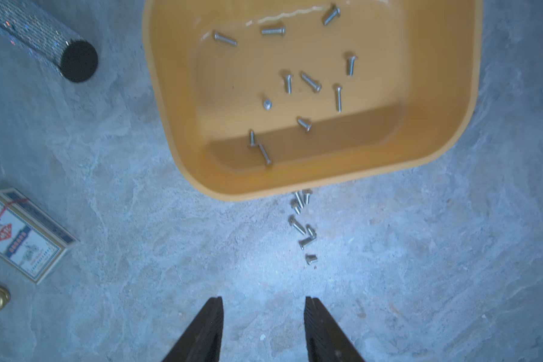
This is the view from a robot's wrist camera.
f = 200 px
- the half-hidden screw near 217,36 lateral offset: Left 1.9 in
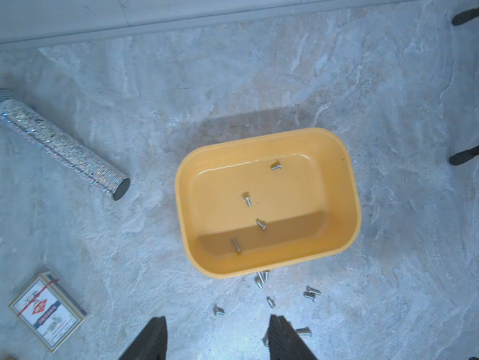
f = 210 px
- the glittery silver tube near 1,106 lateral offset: Left 11.5 in
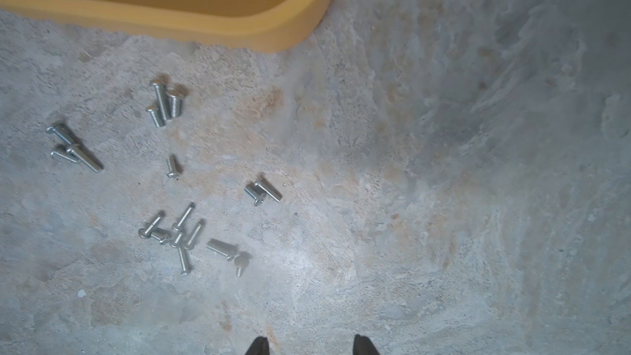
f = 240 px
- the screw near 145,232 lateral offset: Left 5.3 in
